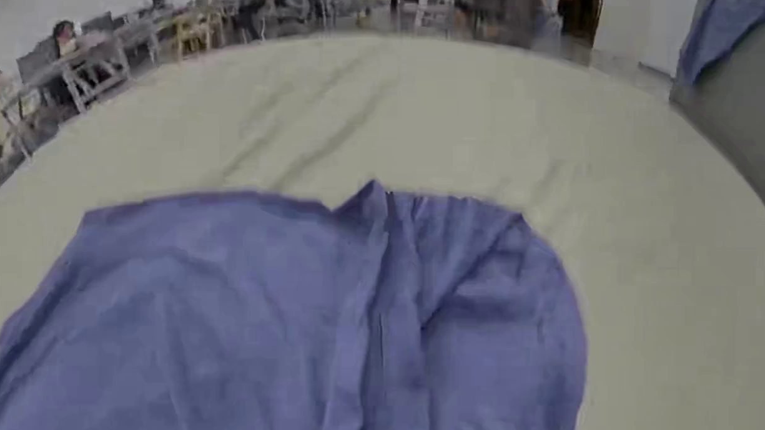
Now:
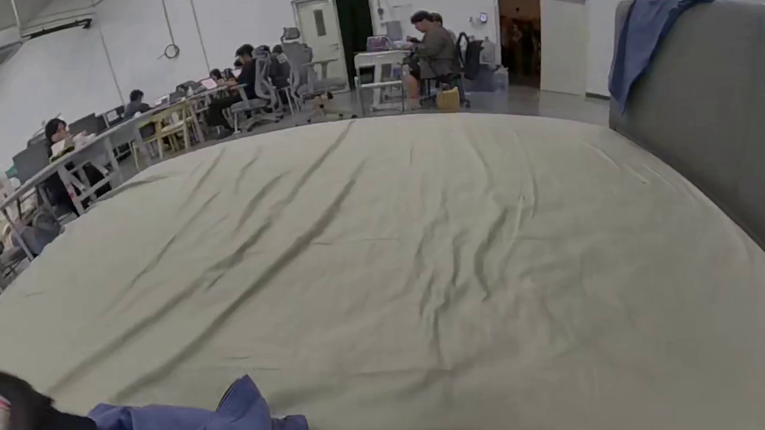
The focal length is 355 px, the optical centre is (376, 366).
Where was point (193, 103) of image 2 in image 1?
[219, 7]
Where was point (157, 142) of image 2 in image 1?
[177, 44]
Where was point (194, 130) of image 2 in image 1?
[217, 34]
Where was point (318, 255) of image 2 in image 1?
[320, 182]
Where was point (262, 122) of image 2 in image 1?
[292, 31]
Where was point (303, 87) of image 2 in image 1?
[341, 0]
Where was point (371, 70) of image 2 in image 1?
out of view
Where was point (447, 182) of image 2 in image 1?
[486, 119]
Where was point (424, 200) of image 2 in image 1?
[456, 135]
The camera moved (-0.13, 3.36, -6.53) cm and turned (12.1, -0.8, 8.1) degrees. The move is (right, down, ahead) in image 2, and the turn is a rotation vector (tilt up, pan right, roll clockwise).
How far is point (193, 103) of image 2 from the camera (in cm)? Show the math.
Match in image 1: (219, 7)
Lens distortion: too large to triangulate
Depth: about 371.0 cm
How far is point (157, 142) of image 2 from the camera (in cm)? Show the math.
Match in image 1: (177, 44)
Lens distortion: too large to triangulate
Depth: about 390.6 cm
